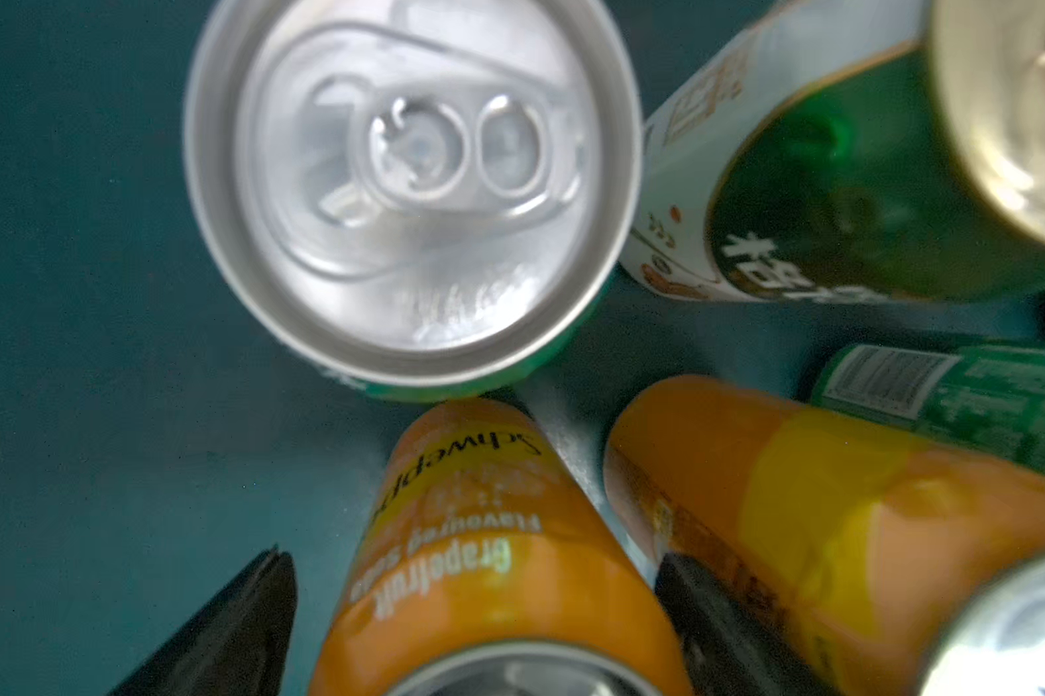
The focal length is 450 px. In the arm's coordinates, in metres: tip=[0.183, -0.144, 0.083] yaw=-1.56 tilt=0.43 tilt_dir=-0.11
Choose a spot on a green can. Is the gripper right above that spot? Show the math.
Green can: pixel (882, 154)
Going straight down, the gripper lands at: (475, 579)
Error right in the picture ≈ 0.058 m
Error up in the picture ≈ 0.074 m
Picture right, in the arm's axes = (cos(yaw), sin(yaw)) = (cos(-1.56), sin(-1.56)) = (0.011, -1.000)
Picture up, in the arm's axes = (-sin(yaw), cos(yaw)) = (1.000, 0.011)
Move = error right × picture right + error up × picture up = 0.058 × (0.011, -1.000) + 0.074 × (1.000, 0.011) = (0.075, -0.057) m
New position = tip + move = (0.183, -0.144) + (0.075, -0.057) = (0.258, -0.201) m
Length of the move = √(0.075² + (-0.057)²) = 0.094 m
Lined up (within 0.02 m)? 0.094 ≥ 0.02, so no
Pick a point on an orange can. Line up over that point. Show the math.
Orange can: pixel (502, 629)
Going straight down, the gripper lands at: (475, 579)
Error right in the picture ≈ 0.001 m
Error up in the picture ≈ 0.013 m, ignoring height (the point only appears below the landing spot because of the viewpoint)
Picture right, in the arm's axes = (cos(yaw), sin(yaw)) = (cos(-1.56), sin(-1.56)) = (0.011, -1.000)
Picture up, in the arm's axes = (-sin(yaw), cos(yaw)) = (1.000, 0.011)
Move = error right × picture right + error up × picture up = 0.001 × (0.011, -1.000) + 0.013 × (1.000, 0.011) = (0.013, -0.001) m
New position = tip + move = (0.183, -0.144) + (0.013, -0.001) = (0.196, -0.145) m
Length of the move = √(0.013² + (-0.001)²) = 0.013 m
Lined up already (within 0.02 m)? 0.013 < 0.02, so yes
